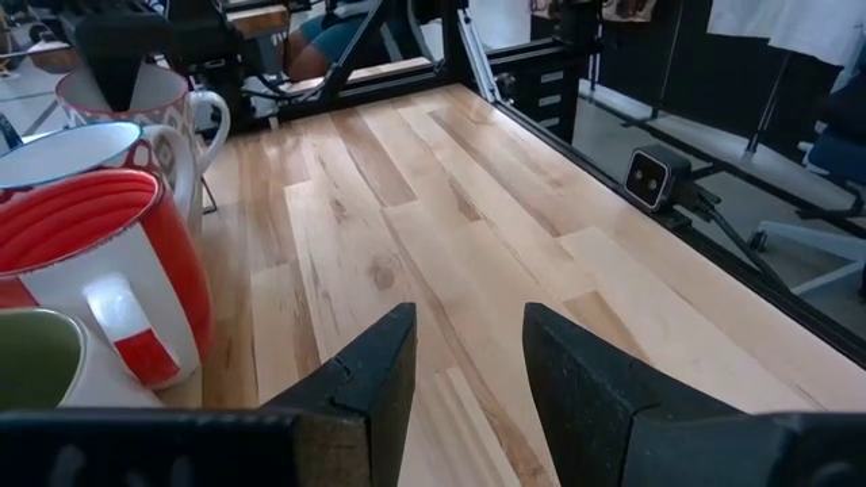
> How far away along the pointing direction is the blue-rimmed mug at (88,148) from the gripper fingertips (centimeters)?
around 17.7 cm
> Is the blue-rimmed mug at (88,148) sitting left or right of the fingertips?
left
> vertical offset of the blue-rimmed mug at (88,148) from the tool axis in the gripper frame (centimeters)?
up: 2.1 cm
